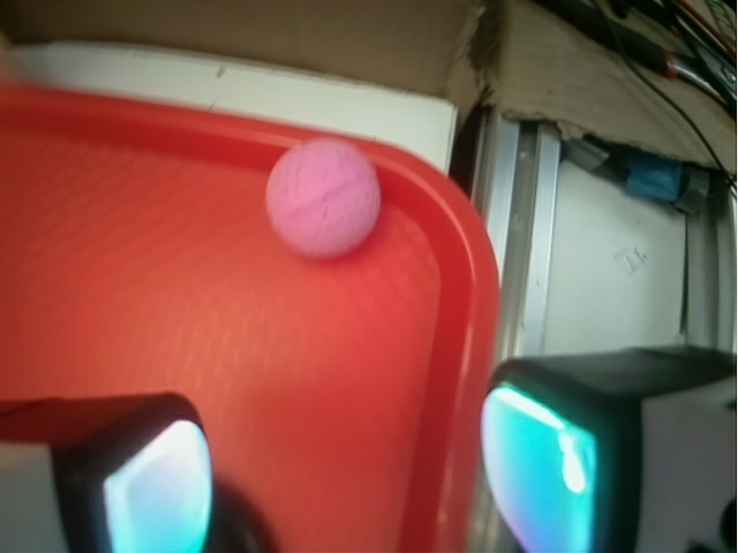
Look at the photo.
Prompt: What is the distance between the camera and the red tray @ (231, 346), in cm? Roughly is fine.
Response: ~15 centimeters

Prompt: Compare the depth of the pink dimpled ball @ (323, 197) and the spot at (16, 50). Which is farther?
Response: The spot at (16, 50)

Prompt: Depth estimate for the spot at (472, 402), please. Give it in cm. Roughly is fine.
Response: ~13 centimeters

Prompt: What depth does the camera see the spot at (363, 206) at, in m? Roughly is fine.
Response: ~0.13 meters

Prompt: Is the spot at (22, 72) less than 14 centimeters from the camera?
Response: Nope

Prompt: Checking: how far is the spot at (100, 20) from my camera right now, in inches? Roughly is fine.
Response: ~7 inches

